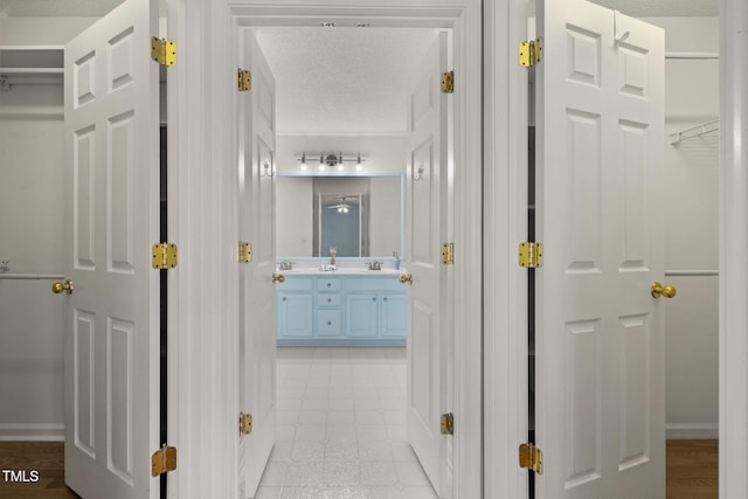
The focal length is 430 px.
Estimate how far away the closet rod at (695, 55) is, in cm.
199.0
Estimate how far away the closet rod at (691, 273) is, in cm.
243.9
